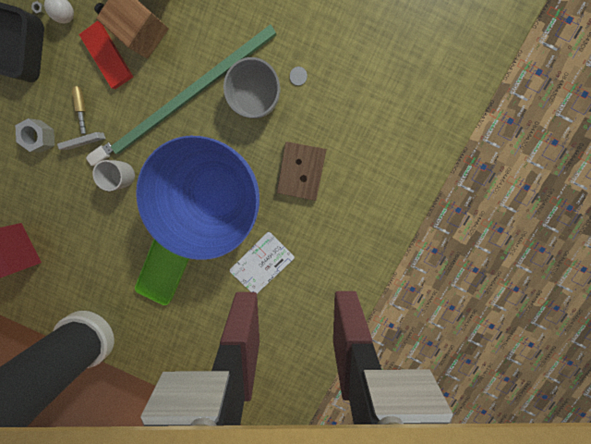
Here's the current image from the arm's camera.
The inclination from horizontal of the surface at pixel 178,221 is 57°.
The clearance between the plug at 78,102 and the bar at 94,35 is 0.04 m.
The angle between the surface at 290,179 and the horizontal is 0°.
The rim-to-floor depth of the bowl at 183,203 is 0.08 m.
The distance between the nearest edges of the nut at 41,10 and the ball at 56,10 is 0.02 m.
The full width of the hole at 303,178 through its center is 0.01 m.
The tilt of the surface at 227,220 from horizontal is 42°.
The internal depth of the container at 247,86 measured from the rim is 0.03 m.
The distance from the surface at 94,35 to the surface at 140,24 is 0.09 m.
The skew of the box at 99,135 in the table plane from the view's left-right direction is 15°.
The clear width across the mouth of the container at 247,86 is 0.06 m.
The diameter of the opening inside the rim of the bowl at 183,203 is 0.14 m.
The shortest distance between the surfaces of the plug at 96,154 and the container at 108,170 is 0.01 m.
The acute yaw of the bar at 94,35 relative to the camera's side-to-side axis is 61°.
